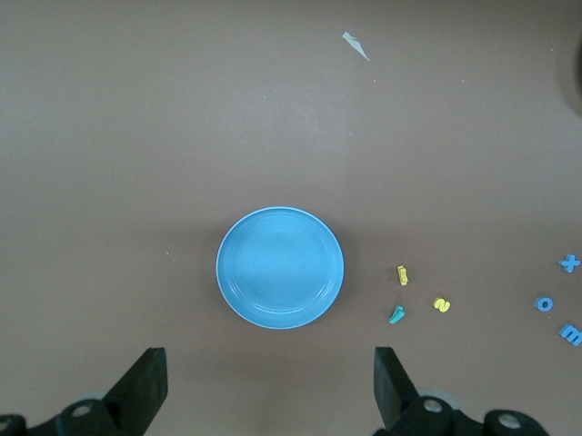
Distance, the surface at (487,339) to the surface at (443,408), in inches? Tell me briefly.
The distance is about 23.3 inches.
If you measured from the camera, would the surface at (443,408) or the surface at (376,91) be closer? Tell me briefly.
The closer one is the surface at (443,408).
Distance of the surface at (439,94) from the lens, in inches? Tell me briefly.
The camera is 21.0 inches from the surface at (439,94).
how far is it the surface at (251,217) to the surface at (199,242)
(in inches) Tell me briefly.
3.9 inches
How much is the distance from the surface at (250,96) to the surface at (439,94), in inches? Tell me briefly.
About 11.3 inches apart.
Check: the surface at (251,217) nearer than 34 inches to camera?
yep
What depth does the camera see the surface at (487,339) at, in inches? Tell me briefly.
Around 23.5 inches.
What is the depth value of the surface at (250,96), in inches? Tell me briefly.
It's about 21.0 inches away.
